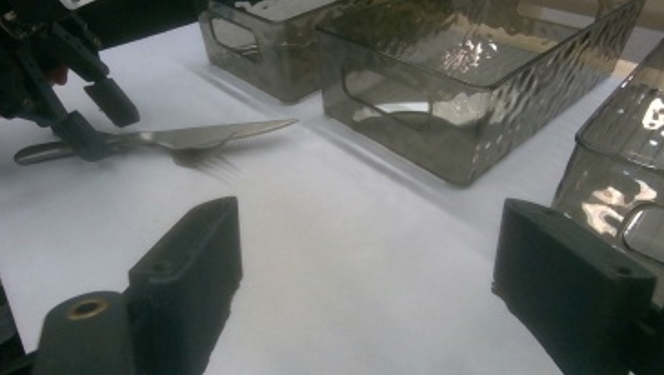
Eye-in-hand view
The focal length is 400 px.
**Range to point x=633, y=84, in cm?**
24.7

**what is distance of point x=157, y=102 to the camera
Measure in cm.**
38.4

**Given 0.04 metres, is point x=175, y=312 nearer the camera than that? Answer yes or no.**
no

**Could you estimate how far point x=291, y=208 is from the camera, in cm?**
26.6

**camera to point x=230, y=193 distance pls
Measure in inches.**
11.0

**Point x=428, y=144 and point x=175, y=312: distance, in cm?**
23.2

